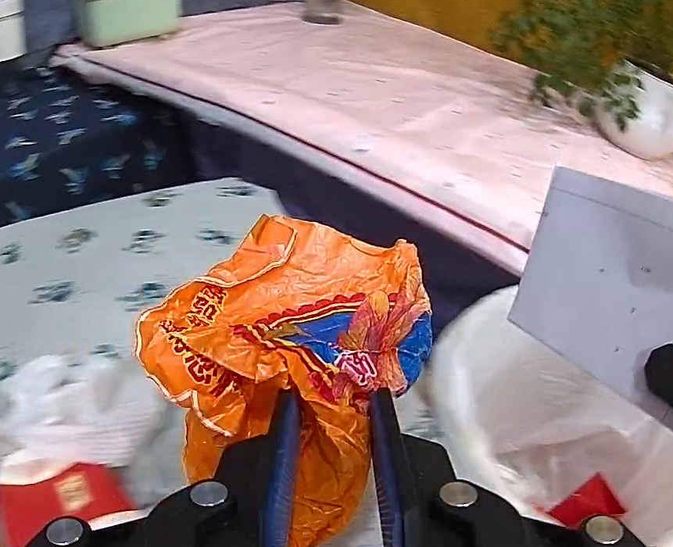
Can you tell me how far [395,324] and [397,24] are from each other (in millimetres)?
1095

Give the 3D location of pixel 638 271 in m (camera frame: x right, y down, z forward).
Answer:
(0.109, -0.001, 0.149)

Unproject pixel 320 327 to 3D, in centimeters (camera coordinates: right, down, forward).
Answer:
(-0.5, 1.6, 14.5)

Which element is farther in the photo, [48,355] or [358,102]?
[358,102]

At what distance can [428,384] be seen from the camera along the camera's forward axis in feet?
1.022

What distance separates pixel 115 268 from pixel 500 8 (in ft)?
3.104

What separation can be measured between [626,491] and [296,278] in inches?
15.80

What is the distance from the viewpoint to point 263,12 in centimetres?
101.7

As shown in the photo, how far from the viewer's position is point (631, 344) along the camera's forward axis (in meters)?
0.150

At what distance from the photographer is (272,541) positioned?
7.1 centimetres

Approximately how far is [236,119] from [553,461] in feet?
1.774

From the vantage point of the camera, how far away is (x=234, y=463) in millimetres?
89

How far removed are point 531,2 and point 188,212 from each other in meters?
0.571

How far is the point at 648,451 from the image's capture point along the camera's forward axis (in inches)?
13.73

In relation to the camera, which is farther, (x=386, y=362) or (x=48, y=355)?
(x=48, y=355)

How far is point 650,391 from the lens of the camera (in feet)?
0.458

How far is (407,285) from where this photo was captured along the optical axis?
0.171 metres

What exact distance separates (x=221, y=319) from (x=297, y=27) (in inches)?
38.00

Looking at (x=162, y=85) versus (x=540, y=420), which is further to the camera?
(x=162, y=85)

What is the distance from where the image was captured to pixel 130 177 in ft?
2.422

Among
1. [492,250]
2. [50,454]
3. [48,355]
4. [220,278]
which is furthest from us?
[492,250]

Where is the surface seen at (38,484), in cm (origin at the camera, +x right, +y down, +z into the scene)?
(-15.8, 11.2, 20.2)

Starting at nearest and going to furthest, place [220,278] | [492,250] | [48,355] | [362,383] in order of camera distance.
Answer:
[362,383], [220,278], [48,355], [492,250]
